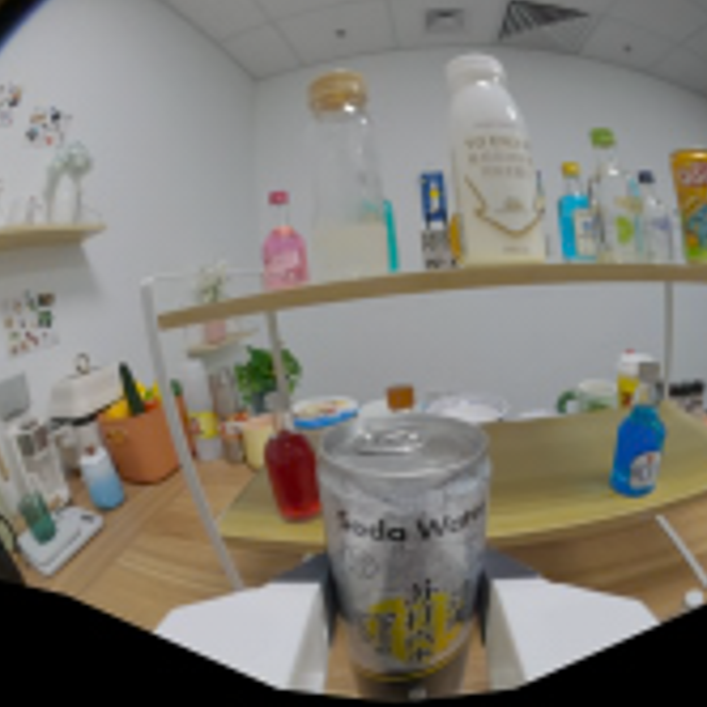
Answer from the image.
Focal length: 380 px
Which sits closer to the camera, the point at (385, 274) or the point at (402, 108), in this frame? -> the point at (385, 274)
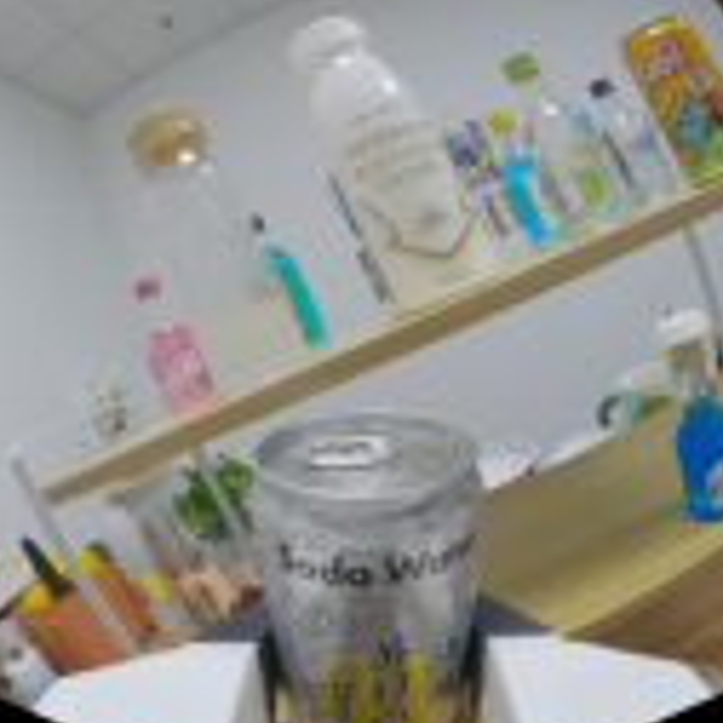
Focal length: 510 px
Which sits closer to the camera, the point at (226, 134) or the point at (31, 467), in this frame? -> the point at (31, 467)
